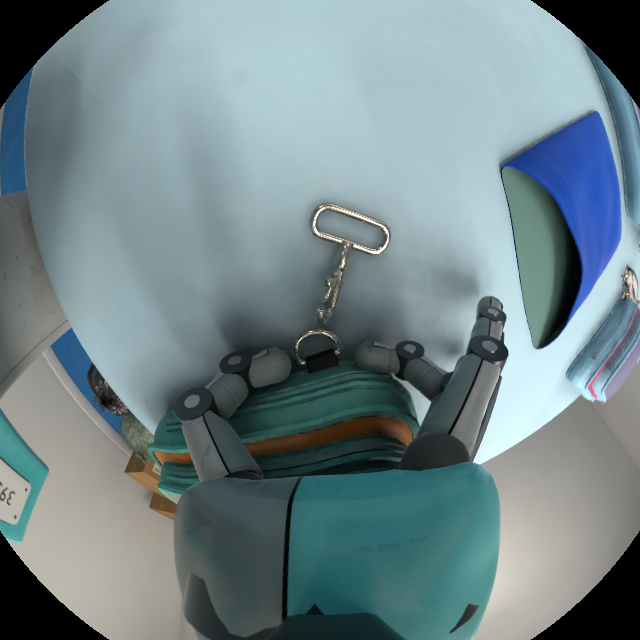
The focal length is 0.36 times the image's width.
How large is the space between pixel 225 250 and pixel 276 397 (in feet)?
0.22

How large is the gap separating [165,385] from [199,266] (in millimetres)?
88

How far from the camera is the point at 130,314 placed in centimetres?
9.8

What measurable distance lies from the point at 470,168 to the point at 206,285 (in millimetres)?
135

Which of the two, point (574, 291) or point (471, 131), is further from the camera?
point (574, 291)

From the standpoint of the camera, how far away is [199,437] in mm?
62

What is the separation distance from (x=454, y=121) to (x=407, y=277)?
82 mm

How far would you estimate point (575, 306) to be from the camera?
0.09m

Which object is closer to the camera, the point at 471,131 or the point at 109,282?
the point at 471,131

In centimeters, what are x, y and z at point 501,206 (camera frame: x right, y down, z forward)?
(9.4, -5.9, 8.3)

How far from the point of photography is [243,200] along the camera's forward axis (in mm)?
80

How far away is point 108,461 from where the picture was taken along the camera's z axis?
1.14 meters

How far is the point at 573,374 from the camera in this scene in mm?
154

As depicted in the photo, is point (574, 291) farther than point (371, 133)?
Yes

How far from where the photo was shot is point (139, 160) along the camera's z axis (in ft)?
0.21

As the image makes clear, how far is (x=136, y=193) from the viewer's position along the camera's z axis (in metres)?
0.07

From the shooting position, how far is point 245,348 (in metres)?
0.11

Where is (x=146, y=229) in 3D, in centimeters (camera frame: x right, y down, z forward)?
(-8.0, -4.2, 7.9)

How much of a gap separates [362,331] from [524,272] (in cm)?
11.1

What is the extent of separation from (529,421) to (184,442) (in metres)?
0.39

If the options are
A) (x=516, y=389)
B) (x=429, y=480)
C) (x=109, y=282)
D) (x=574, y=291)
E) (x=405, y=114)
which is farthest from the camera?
(x=516, y=389)

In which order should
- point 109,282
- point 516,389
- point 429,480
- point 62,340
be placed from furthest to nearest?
point 62,340 → point 516,389 → point 109,282 → point 429,480

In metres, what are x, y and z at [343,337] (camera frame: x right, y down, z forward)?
(0.012, 0.009, 0.113)
